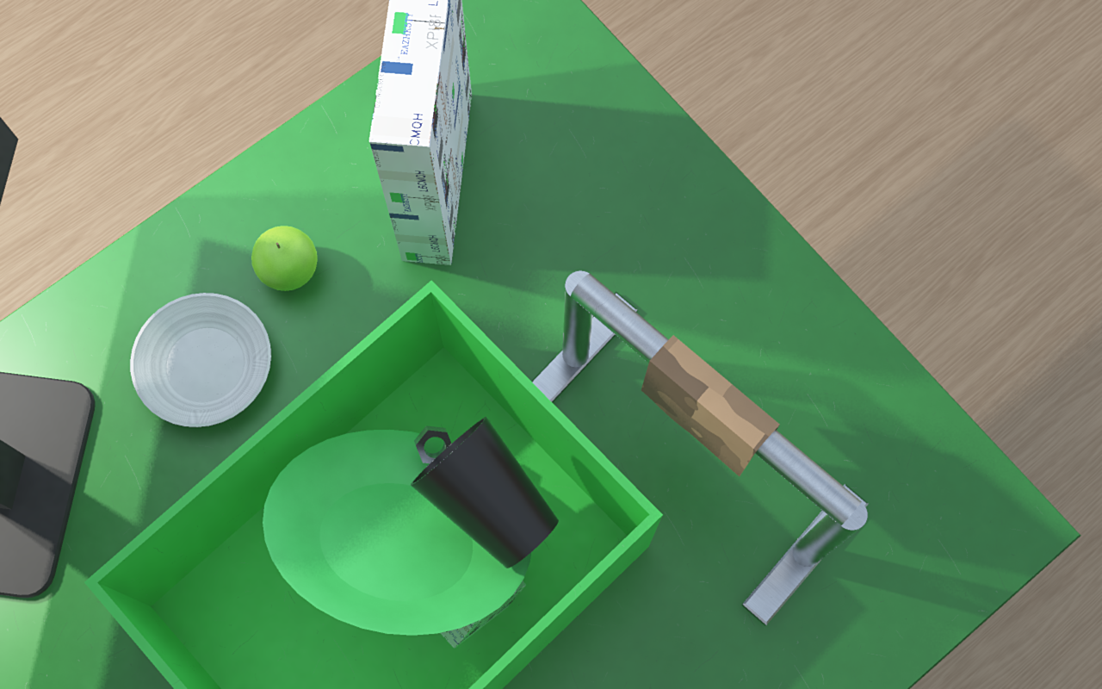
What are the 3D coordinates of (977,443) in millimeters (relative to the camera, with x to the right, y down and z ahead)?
(432, 101, 1384)

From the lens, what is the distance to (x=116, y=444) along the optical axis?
1.380 meters

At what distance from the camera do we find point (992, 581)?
4.402 feet

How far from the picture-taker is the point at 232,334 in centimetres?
141.1

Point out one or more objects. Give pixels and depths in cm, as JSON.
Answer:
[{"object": "box", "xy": [423, 124], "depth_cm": 117.8}]

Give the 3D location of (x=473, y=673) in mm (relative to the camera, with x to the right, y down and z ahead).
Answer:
(-75, 316, 1310)

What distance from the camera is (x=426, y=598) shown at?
1.195 metres

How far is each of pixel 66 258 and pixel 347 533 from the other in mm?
1420

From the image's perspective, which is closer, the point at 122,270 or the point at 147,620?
the point at 147,620

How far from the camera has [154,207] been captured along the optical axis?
246.8cm

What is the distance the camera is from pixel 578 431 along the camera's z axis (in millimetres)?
1211

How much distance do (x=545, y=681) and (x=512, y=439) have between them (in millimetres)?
240

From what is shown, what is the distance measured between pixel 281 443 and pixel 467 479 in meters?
0.200

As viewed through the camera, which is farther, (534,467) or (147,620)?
(534,467)

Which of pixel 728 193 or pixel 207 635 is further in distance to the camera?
pixel 728 193

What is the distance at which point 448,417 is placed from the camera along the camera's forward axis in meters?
1.387

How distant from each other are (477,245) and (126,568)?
49.0cm

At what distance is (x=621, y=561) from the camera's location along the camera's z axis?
1.234 metres
